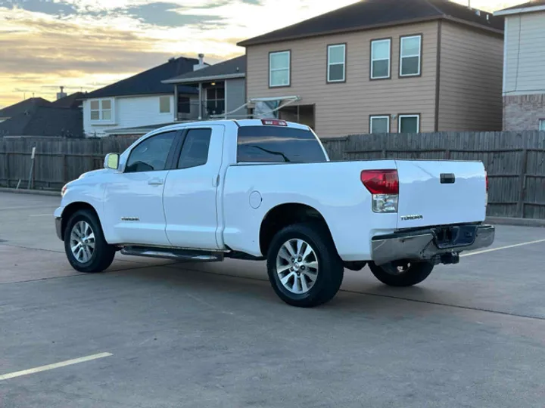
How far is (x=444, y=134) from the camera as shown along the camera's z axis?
1864 centimetres

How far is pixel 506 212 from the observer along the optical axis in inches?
693

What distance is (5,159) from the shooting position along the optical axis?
98.8ft

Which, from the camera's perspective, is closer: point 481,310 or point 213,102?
point 481,310

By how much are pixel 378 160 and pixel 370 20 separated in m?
21.1

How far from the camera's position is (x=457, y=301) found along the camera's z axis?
7559 millimetres

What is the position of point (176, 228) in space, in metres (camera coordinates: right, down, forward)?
(-1.15, 0.29, 8.08)

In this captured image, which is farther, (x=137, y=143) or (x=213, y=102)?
(x=213, y=102)

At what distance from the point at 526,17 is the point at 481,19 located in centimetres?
495

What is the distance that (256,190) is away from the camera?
7.28 meters

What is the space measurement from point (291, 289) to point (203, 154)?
2.03 m

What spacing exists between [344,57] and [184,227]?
66.9 feet

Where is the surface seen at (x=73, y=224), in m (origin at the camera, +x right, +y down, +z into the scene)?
(-2.76, 0.28, 9.34)

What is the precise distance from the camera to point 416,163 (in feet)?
21.6

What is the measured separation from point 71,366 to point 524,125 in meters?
20.8

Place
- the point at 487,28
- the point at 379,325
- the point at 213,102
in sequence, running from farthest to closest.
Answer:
the point at 213,102, the point at 487,28, the point at 379,325

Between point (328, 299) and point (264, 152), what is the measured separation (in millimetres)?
2134

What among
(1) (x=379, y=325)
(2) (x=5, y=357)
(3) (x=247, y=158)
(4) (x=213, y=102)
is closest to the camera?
(2) (x=5, y=357)

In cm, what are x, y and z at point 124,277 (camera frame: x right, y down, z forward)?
(-195, 97, 888)

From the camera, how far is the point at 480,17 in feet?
90.5

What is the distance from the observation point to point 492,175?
1783 cm

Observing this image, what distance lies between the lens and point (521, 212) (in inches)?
682

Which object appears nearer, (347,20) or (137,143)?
(137,143)
